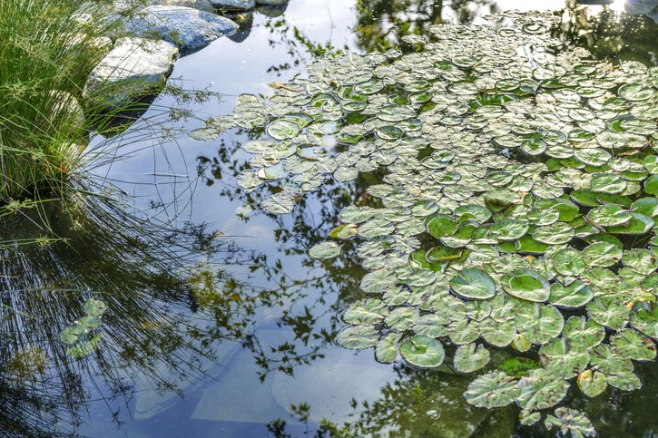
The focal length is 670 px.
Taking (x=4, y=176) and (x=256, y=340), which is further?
(x=4, y=176)

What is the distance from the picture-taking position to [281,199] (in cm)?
332

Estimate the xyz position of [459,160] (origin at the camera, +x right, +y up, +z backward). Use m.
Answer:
(0.65, 0.29, -3.32)

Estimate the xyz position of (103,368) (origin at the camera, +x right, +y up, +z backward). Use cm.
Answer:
(-85, -57, -258)

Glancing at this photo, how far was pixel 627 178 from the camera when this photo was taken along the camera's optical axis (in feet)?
10.0

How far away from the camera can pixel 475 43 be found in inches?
174

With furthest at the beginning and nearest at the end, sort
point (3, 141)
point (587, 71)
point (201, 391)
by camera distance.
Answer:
1. point (587, 71)
2. point (3, 141)
3. point (201, 391)

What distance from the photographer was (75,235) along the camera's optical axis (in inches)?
128

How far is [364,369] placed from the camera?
96.9 inches

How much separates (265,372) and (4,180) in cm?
163

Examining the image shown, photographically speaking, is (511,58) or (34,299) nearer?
(34,299)

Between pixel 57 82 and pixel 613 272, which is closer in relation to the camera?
pixel 613 272

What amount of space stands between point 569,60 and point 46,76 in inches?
116

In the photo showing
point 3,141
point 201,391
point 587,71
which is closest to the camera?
point 201,391

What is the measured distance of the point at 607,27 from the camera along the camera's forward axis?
179 inches

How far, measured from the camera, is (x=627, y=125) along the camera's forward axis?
11.1 feet

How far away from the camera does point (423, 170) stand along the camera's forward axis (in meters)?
3.30

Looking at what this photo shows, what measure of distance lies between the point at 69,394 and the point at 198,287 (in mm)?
668

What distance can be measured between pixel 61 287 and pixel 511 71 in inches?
109

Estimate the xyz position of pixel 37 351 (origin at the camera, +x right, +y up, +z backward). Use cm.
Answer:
(-112, -51, -266)

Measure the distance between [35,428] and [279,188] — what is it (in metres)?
1.56

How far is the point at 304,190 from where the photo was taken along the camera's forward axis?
11.0ft

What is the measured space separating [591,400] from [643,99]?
208 cm
